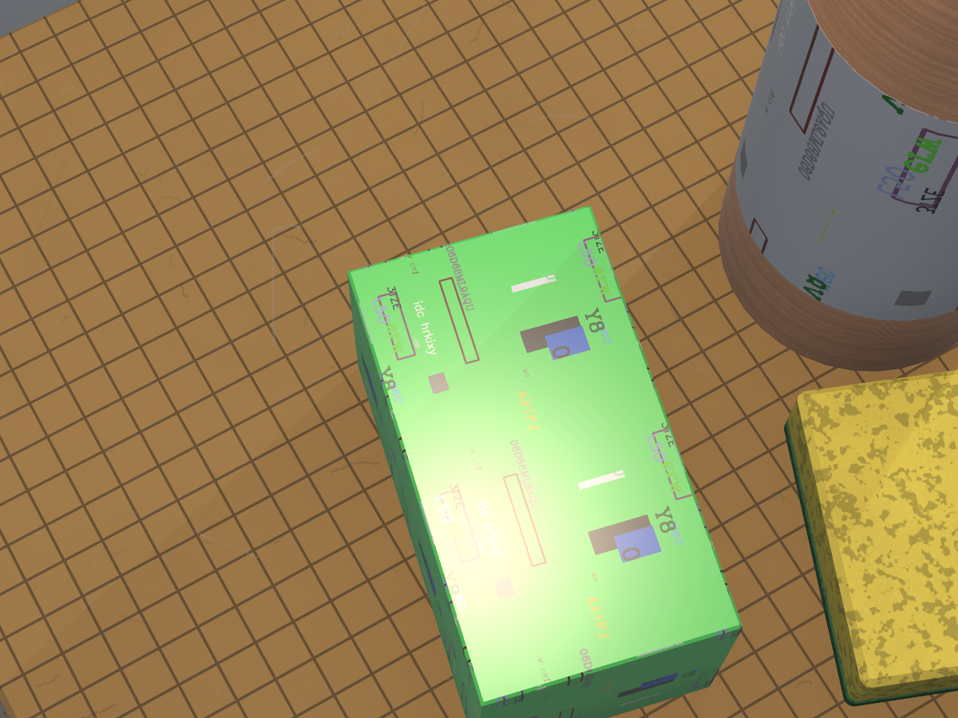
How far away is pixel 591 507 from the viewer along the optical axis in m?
0.512

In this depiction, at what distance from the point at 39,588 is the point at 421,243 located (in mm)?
155

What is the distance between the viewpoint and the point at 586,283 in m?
0.535

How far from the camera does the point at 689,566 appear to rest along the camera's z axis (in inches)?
19.94

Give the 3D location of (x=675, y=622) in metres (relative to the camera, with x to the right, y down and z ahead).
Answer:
(0.049, 0.066, 0.501)

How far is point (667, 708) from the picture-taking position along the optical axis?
1.853 ft

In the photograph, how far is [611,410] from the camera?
1.711 feet

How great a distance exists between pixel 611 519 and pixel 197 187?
0.625 ft

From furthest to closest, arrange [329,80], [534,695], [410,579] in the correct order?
[329,80] → [410,579] → [534,695]

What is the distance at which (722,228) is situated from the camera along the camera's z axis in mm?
611

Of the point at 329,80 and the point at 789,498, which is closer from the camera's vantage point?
the point at 789,498

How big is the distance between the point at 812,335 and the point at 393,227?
0.434ft

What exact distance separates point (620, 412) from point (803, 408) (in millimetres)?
74

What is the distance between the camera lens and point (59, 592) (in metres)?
0.575

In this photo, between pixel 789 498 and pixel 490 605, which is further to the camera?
pixel 789 498

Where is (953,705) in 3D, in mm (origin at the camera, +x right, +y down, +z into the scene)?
(134, 98, 566)

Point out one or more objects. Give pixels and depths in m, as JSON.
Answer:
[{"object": "box", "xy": [540, 475], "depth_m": 0.515}]

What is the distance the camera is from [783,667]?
22.43 inches
